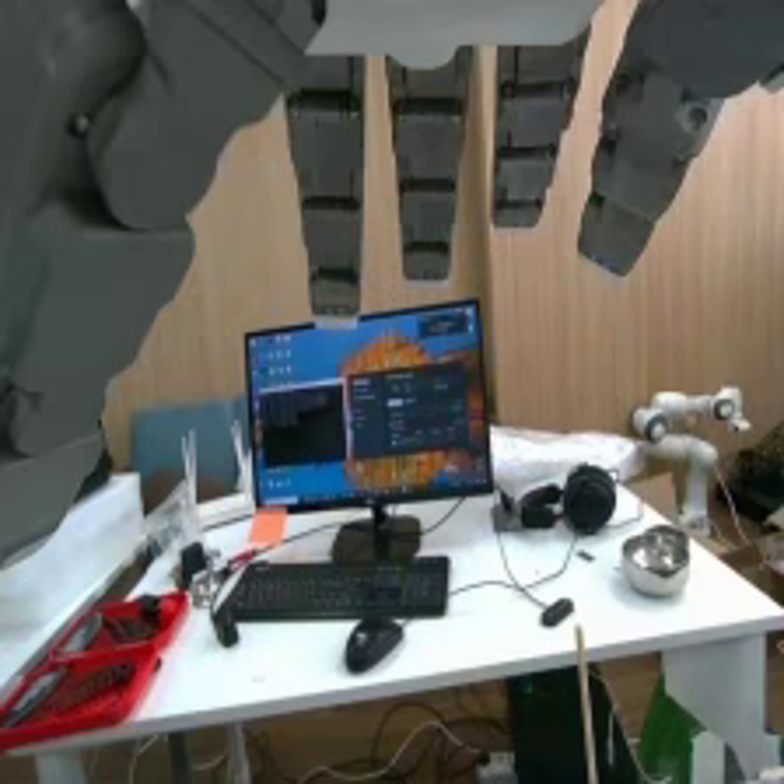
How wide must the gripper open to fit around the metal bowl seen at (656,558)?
Maybe 0.105 m.
